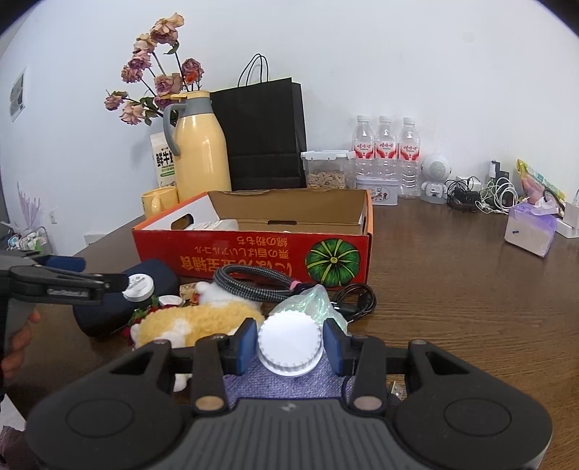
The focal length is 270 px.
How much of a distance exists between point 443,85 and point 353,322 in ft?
2.364

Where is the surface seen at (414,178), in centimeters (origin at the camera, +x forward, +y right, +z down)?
(65.1, 33.8, -22.4)

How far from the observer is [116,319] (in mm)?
249

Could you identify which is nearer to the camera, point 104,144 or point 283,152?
point 283,152

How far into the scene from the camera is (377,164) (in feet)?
2.148

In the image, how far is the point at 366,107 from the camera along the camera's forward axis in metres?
0.639

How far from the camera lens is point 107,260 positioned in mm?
438

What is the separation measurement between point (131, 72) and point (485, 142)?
1.052 m

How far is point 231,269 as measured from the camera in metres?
0.276

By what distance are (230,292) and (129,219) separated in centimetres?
105.7

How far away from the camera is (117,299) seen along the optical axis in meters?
0.263

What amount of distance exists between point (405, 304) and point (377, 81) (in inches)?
25.21

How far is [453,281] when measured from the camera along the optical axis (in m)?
0.303

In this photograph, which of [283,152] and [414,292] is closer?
[414,292]

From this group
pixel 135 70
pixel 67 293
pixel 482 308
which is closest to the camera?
pixel 67 293

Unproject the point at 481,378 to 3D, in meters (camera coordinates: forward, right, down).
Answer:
(0.056, 0.053, 0.033)

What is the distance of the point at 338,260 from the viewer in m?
0.283

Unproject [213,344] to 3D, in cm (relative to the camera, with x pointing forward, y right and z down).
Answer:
(8.9, -2.7, 2.9)

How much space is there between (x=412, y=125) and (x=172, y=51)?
640 mm

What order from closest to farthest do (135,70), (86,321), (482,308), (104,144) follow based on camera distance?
1. (86,321)
2. (482,308)
3. (135,70)
4. (104,144)

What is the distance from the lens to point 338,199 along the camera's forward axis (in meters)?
0.477

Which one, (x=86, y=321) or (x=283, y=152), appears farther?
(x=283, y=152)

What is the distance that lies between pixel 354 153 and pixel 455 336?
0.550 m
